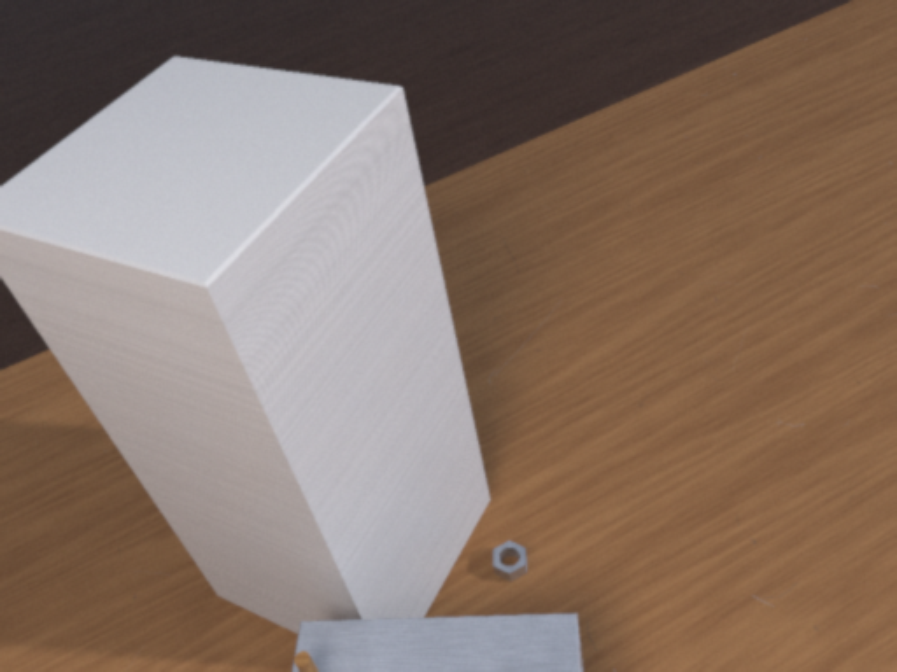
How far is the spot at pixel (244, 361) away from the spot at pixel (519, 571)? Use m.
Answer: 0.179 metres
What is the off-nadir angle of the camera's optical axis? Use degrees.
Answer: 46°
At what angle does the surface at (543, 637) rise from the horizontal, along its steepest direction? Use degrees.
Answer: 0°
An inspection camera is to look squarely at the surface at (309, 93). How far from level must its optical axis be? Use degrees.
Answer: 90°
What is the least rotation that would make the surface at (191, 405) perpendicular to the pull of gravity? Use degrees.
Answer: 90°
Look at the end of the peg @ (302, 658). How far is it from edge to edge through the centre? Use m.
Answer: 0.005 metres
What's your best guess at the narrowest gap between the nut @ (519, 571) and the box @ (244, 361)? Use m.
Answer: 0.014 metres
